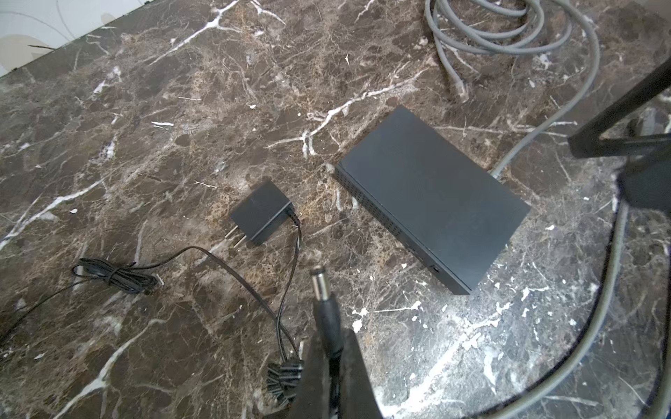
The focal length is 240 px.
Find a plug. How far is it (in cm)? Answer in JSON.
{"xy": [259, 214], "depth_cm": 21.2}
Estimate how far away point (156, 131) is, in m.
0.268
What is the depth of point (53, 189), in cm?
24.4
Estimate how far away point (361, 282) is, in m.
0.220
